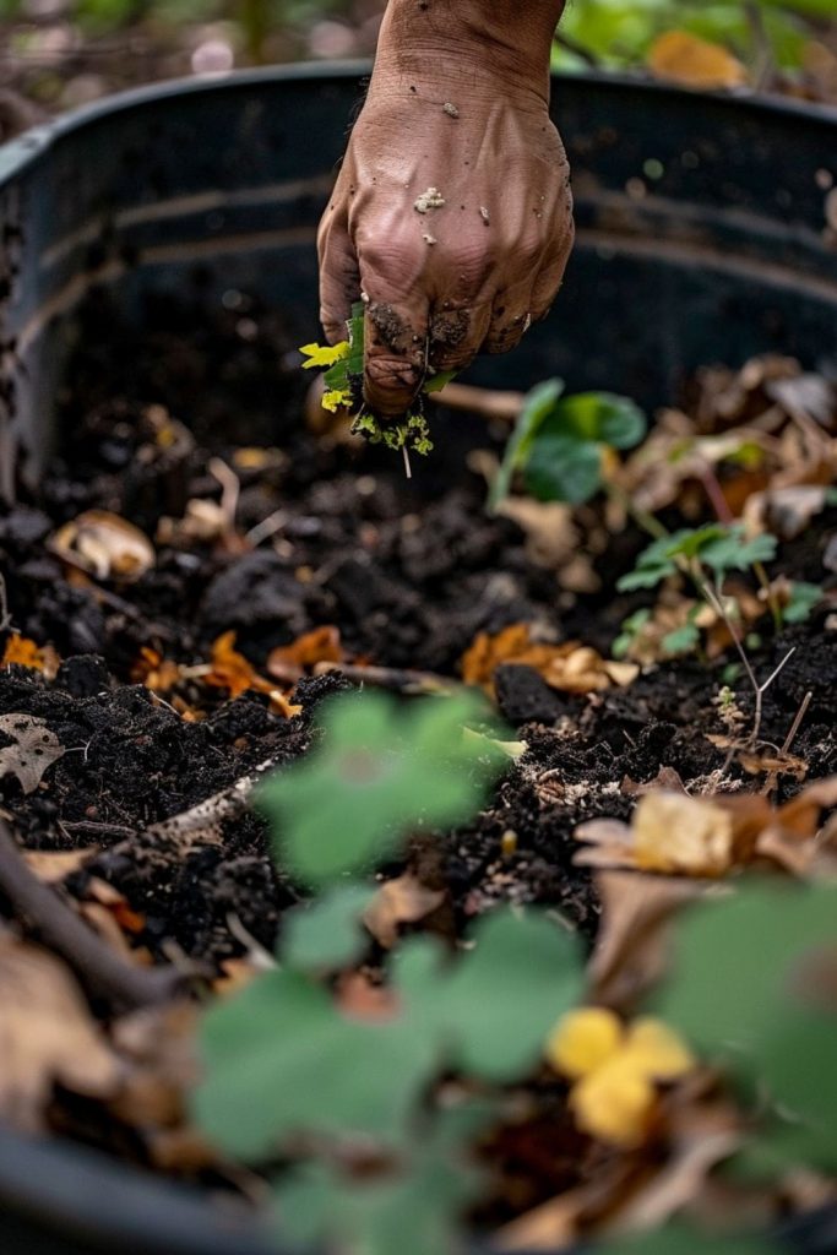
Looking at the decaying leaf fragment at (542, 661) and the yellow blossom at (615, 1069), the one further back is the decaying leaf fragment.
Measured from the camera, the green leaf at (379, 1060) is 458 millimetres away.
From the viewpoint of this photo, the green plant scrap is 719 millimetres away.
The range from the camera to pixel (71, 1037) is 490 millimetres.
A straight line from the decaying leaf fragment at (542, 661) to the yellow blossom at (615, 1069) would be 353 millimetres long.
